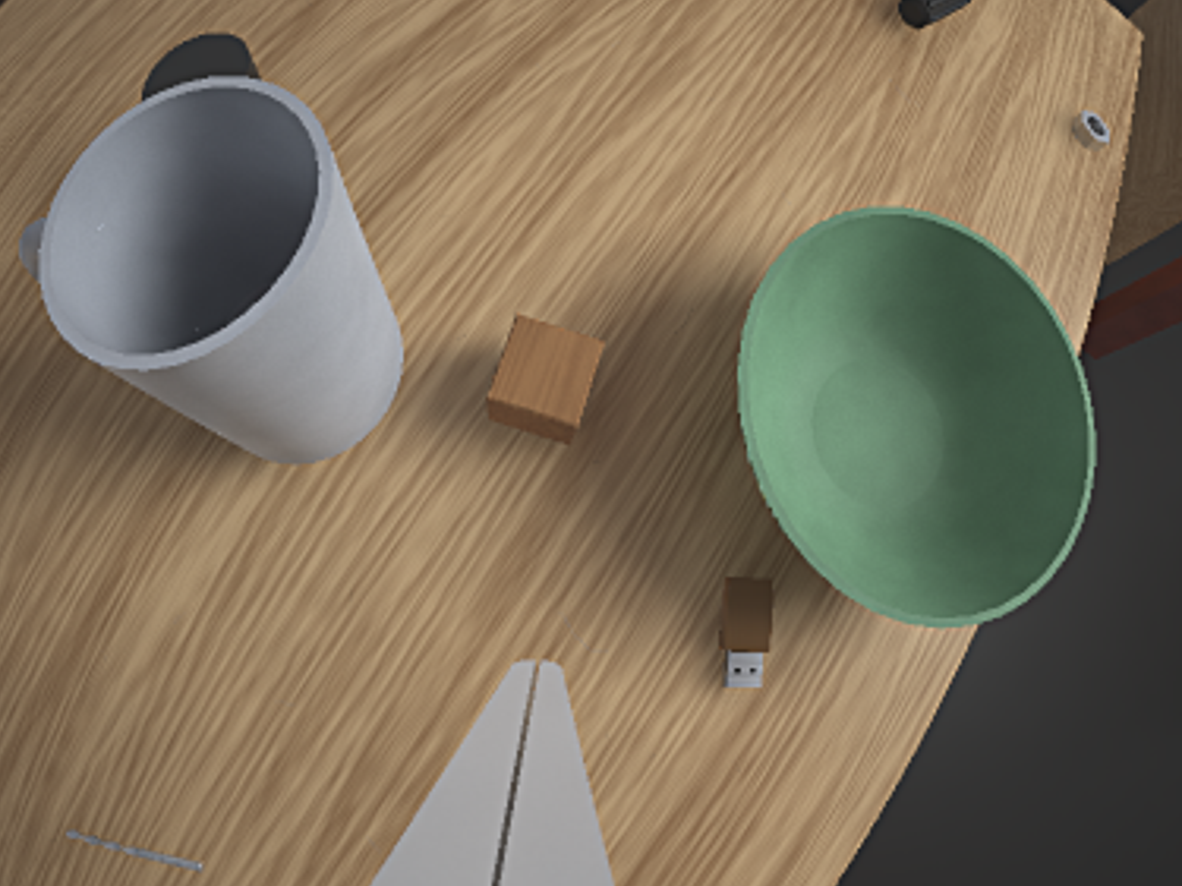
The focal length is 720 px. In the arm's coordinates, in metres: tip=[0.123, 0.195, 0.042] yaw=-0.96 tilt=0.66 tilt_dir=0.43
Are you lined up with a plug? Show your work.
Plug: pixel (745, 629)
Spot straight below the gripper: (524, 626)
Offset right in the image ≈ 0.070 m
Offset up in the image ≈ 0.002 m
Image right, in the arm's axes = (cos(yaw), sin(yaw)) = (cos(-0.96), sin(-0.96)) = (0.574, -0.819)
Image up, in the arm's axes = (-sin(yaw), cos(yaw)) = (0.819, 0.574)
Move = offset right * image right + offset up * image up = 0.070 * (0.574, -0.819) + 0.002 * (0.819, 0.574) = (0.042, -0.056) m
Goal = tip + move = (0.123, 0.195) + (0.042, -0.056) = (0.165, 0.139) m
Distance to move = sqrt(0.042^2 + (-0.056)^2) = 0.070 m
Lined up (within 0.02 m)? 0.070 >= 0.02, so no
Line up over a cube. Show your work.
Cube: pixel (543, 379)
Spot straight below the gripper: (524, 626)
Offset right in the image ≈ 0.001 m
Offset up in the image ≈ 0.073 m
Image right, in the arm's axes = (cos(yaw), sin(yaw)) = (cos(-0.96), sin(-0.96)) = (0.574, -0.819)
Image up, in the arm's axes = (-sin(yaw), cos(yaw)) = (0.819, 0.574)
Move = offset right * image right + offset up * image up = 0.001 * (0.574, -0.819) + 0.073 * (0.819, 0.574) = (0.060, 0.041) m
Goal = tip + move = (0.123, 0.195) + (0.060, 0.041) = (0.183, 0.236) m
Distance to move = sqrt(0.060^2 + 0.041^2) = 0.073 m
Lined up already (within 0.02 m)? 0.073 >= 0.02, so no
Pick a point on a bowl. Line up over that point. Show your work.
Bowl: pixel (915, 417)
Spot straight below the gripper: (524, 626)
Offset right in the image ≈ 0.137 m
Offset up in the image ≈ 0.079 m
Image right, in the arm's axes = (cos(yaw), sin(yaw)) = (cos(-0.96), sin(-0.96)) = (0.574, -0.819)
Image up, in the arm's axes = (-sin(yaw), cos(yaw)) = (0.819, 0.574)
Move = offset right * image right + offset up * image up = 0.137 * (0.574, -0.819) + 0.079 * (0.819, 0.574) = (0.143, -0.067) m
Goal = tip + move = (0.123, 0.195) + (0.143, -0.067) = (0.266, 0.128) m
Distance to move = sqrt(0.143^2 + (-0.067)^2) = 0.158 m
Lined up already (within 0.02 m)? 0.158 >= 0.02, so no
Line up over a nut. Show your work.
Nut: pixel (1092, 130)
Spot straight below the gripper: (524, 626)
Offset right in the image ≈ 0.271 m
Offset up in the image ≈ 0.249 m
Image right, in the arm's axes = (cos(yaw), sin(yaw)) = (cos(-0.96), sin(-0.96)) = (0.574, -0.819)
Image up, in the arm's axes = (-sin(yaw), cos(yaw)) = (0.819, 0.574)
Move = offset right * image right + offset up * image up = 0.271 * (0.574, -0.819) + 0.249 * (0.819, 0.574) = (0.359, -0.079) m
Goal = tip + move = (0.123, 0.195) + (0.359, -0.079) = (0.482, 0.116) m
Distance to move = sqrt(0.359^2 + (-0.079)^2) = 0.368 m
Lined up already (within 0.02 m)? 0.368 >= 0.02, so no
